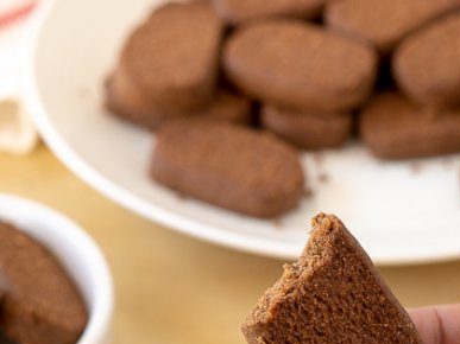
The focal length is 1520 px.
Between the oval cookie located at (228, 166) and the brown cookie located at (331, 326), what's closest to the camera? the brown cookie
